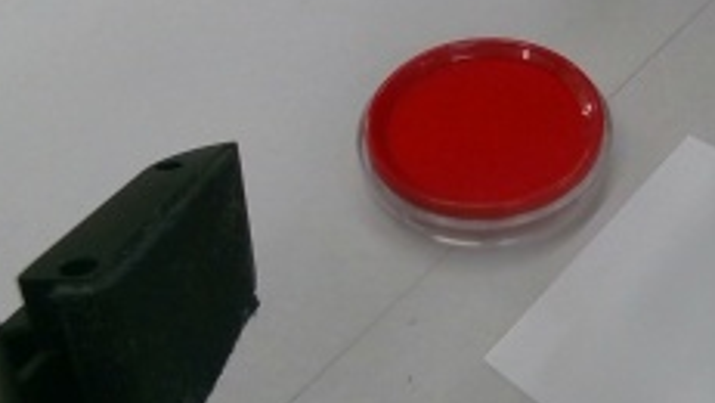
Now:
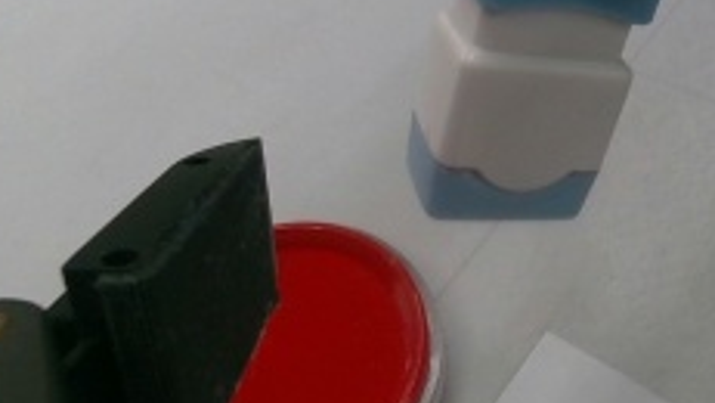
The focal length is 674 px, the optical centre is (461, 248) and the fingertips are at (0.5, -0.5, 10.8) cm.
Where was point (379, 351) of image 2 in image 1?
[548, 131]
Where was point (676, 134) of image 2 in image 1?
out of view
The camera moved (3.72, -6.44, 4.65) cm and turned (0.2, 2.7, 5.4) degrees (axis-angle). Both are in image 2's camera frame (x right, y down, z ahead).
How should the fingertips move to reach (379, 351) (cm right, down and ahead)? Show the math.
Match in image 1: (548, 131)
Lens distortion: small
Corrected for the turn = (548, 131) rotated by (-0.2, -2.7, -5.4) degrees = (505, 128)
Shift in y = 128 - 351 = -223 px
Pixels from centre = 128 - 248 = -120 px
Depth = (focal length × move down - pixels from centre × move ahead) / shift = (674 × (-6.44) - (-120) × 4.65) / (-223) = (-4340.56 - (-558)) / (-223) = -3782.56 / (-223) = 17.0 cm
Right of the camera = (x - centre x) × depth / focal length = (379 - 461) × 17.0 / 674 = -2.1 cm
Down from the camera = (y - centre y) × depth / focal length = (351 - 248) × 17.0 / 674 = 2.6 cm
Offset = (right, down, depth) - fingertips = (-2.1, 2.6, 17.0) - (0.5, -0.5, 10.8) = (-2.6, 3.1, 6.2) cm
Is that point where the fingertips would close? no
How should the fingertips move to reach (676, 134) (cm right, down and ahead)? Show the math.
Match in image 1: out of view, so can't triangulate
Depth by eye ≈ 21.3 cm
Right of the camera = (x - centre x) × depth / focal length = (676 - 461) × 21.3 / 674 = 6.8 cm
Down from the camera = (y - centre y) × depth / focal length = (134 - 248) × 21.3 / 674 = -3.6 cm
Offset = (right, down, depth) - fingertips = (6.8, -3.6, 21.3) - (0.5, -0.5, 10.8) = (6.3, -3.1, 10.5) cm
Is that point where the fingertips would close? no
